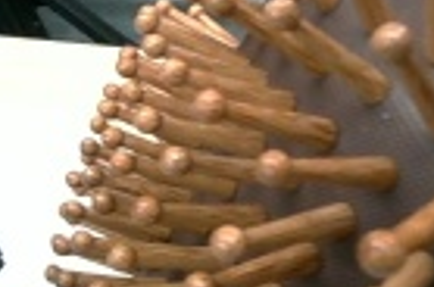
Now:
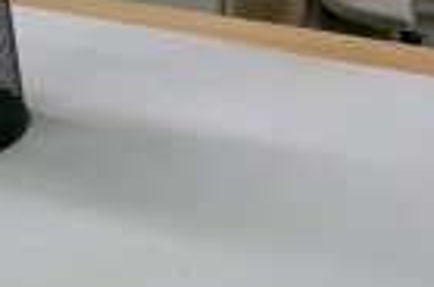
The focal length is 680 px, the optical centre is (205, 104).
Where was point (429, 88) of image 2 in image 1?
out of view
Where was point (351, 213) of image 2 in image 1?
out of view
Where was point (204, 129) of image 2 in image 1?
out of view
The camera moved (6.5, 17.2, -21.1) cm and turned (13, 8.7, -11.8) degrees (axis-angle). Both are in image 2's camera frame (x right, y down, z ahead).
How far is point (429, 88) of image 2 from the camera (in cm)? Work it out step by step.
Same point in image 1: out of view, so can't triangulate
Depth ≈ 41.0 cm
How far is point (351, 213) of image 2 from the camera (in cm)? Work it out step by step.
Same point in image 1: out of view, so can't triangulate
Depth ≈ 30.5 cm
